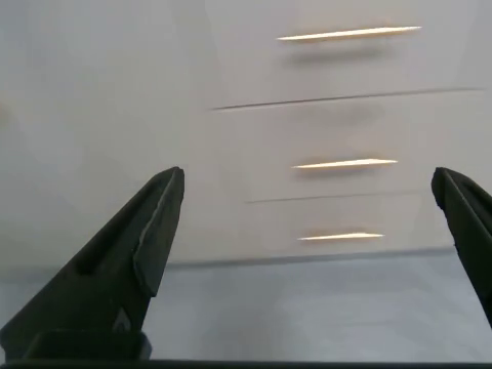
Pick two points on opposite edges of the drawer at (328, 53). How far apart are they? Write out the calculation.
Physical span ≈ 38.1 cm
Opposite edges: (216, 53), (479, 53)
Span in pixels = 479 - 216 = 263 px
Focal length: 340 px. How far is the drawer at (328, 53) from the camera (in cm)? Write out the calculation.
Depth = focal length × physical span / span in pixels = 340 × 38.1 / 263 = 49.3 cm
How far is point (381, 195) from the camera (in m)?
0.724
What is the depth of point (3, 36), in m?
0.439
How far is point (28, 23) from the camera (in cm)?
42.9
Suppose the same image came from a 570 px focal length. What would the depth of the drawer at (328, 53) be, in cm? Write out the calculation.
Depth = focal length × physical span / span in pixels = 570 × 38.1 / 263 = 82.6 cm
